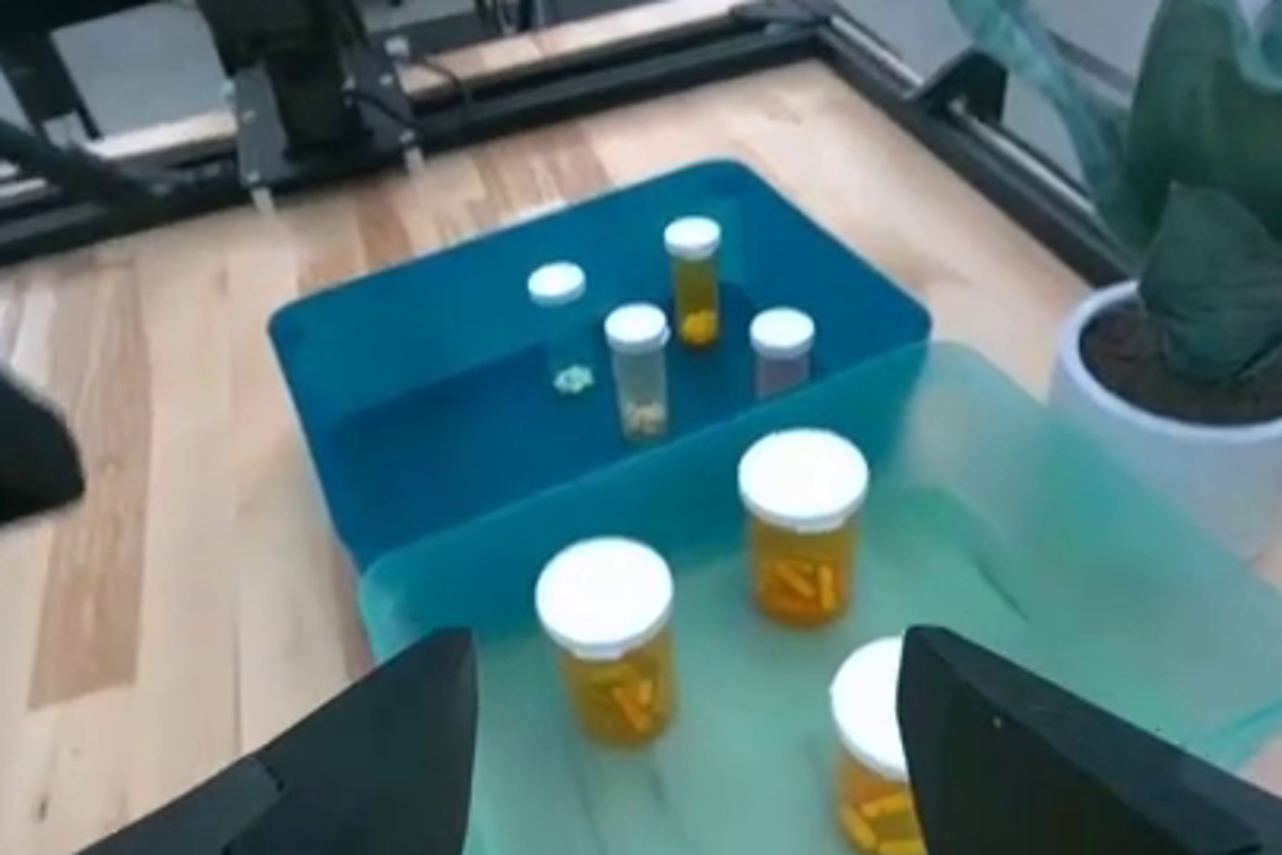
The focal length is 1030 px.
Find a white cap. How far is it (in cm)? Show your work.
Location: (606, 584)
Endpoints: (536, 600), (672, 600)
Span in the image = 672 − 536 = 136 px
Actual span ≈ 4.5 cm
Distance from the camera = focal length × actual span / span in the image = 1030 × 4.5 / 136 = 34.1 cm
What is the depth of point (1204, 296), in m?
0.32
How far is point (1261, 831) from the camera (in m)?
0.06
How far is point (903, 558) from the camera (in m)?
0.42
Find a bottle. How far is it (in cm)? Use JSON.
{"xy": [555, 280], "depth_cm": 48.5}
